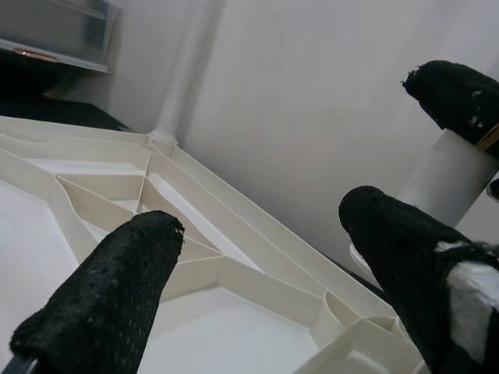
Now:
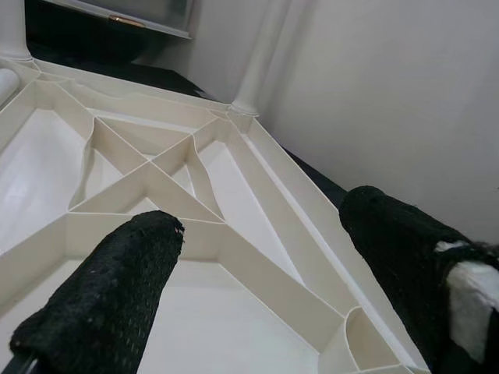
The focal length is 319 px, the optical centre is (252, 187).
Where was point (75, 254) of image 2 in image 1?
hidden
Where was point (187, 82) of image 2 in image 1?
[108, 116]
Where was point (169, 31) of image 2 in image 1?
[85, 65]
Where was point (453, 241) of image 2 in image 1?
on the gripper
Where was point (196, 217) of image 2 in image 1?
hidden
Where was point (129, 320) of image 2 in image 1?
on the gripper
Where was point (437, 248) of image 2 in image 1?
on the gripper
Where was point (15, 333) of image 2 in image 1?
on the gripper
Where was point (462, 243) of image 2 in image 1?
on the gripper
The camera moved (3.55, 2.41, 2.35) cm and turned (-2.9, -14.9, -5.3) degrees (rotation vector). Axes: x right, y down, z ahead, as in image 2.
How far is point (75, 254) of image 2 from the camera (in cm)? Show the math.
In image 1: hidden, so can't triangulate
Estimated depth ≈ 20.4 cm
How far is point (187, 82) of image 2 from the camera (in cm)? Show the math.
In image 1: (108, 116)
Lens distortion: small
Corrected for the turn = (108, 116) rotated by (2.9, 14.9, 5.3) degrees = (205, 96)
Disparity in x = 205 - 187 = 18 px
Pixels from centre = 205 - 252 = -47 px
Depth = (focal length * move right - pixels from centre * move ahead) / disparity = (319 * 3.55 - (-47) * 2.35) / 18 = (1132.45 - (-110.45)) / 18 = 1242.9 / 18 = 69.1 cm
